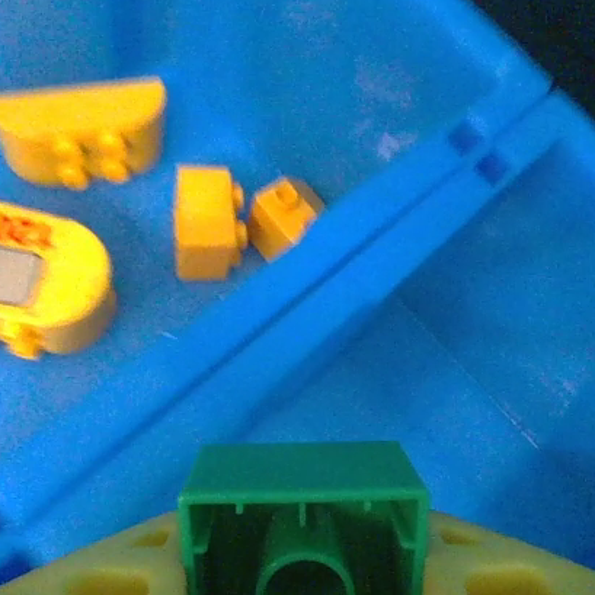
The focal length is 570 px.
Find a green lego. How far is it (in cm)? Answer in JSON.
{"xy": [306, 534], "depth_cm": 7.5}
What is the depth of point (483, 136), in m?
0.14
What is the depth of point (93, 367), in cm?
20.8
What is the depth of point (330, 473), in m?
0.08
